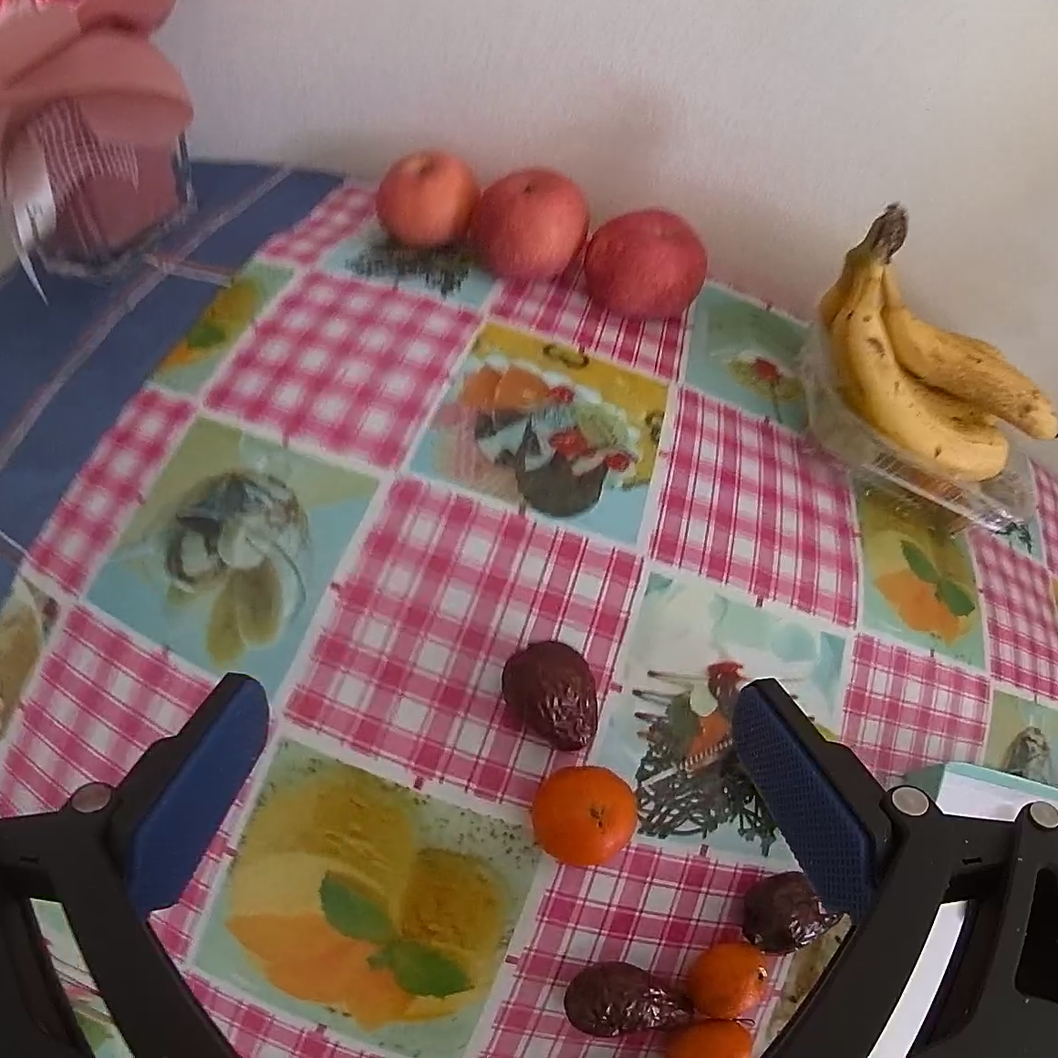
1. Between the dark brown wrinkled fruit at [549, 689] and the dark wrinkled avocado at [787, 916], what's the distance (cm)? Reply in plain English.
Somewhere around 13.4 cm.
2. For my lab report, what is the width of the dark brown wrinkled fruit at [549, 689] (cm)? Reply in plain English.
Somewhere near 3.2 cm.
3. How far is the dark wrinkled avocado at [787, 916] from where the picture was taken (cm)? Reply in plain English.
Depth: 14.9 cm.
